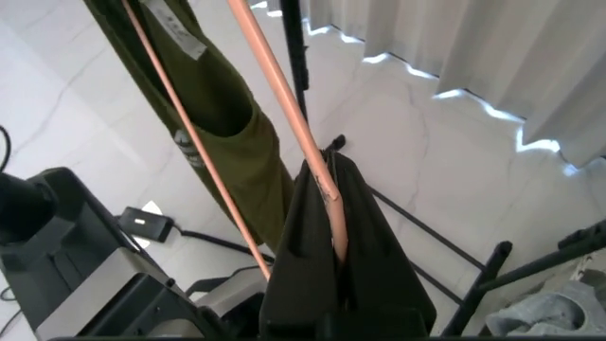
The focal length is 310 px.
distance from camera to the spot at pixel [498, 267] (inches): 39.0
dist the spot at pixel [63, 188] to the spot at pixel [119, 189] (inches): 38.5
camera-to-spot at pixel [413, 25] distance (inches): 53.7
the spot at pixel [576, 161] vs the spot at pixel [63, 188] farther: spot at pixel [576, 161]
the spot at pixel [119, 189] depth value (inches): 52.5
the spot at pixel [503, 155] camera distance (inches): 48.4
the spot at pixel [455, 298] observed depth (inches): 38.6
